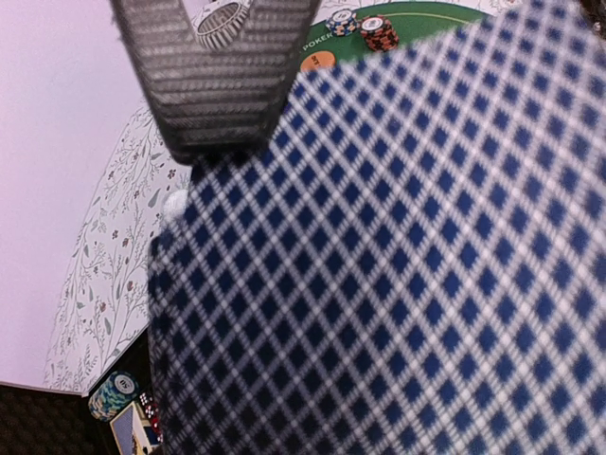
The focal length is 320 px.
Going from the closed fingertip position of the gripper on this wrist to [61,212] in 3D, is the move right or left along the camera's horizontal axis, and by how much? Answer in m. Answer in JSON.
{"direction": "left", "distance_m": 0.446}

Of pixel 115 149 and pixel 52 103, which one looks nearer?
pixel 52 103

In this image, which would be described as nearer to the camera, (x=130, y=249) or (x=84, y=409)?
(x=84, y=409)

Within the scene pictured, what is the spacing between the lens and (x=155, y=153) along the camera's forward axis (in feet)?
1.589

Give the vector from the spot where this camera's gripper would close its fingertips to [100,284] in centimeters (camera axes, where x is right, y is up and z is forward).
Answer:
(-31.4, -4.5, 34.1)

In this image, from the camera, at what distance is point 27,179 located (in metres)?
0.421

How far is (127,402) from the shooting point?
0.306 meters

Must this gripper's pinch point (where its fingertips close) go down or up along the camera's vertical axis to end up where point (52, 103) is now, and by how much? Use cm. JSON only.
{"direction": "up", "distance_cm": 26.7}

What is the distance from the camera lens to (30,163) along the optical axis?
421 mm

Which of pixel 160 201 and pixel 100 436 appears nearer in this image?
pixel 100 436

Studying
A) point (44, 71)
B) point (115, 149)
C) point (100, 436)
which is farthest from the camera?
point (115, 149)

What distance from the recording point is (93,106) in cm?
51.1

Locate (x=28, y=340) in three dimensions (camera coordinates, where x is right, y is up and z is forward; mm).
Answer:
(-509, -220, 427)

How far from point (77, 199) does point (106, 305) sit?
24.1 cm

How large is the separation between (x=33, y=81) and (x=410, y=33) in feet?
2.001

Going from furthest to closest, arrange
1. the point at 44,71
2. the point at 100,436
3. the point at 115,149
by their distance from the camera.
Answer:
the point at 115,149
the point at 44,71
the point at 100,436

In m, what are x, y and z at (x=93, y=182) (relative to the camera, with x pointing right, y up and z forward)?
(-0.407, 0.080, 0.541)

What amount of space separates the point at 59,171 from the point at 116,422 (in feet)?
1.444

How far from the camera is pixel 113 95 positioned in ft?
1.785

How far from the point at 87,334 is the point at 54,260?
176 millimetres

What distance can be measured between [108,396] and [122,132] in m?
0.502

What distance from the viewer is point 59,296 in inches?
19.27

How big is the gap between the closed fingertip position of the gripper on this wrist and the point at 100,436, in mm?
382

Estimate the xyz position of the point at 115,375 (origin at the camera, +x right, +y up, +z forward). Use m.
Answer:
(-0.222, -0.183, 0.314)

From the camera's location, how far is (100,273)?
17.47 inches

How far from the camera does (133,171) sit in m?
0.497

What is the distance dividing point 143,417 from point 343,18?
0.562 m
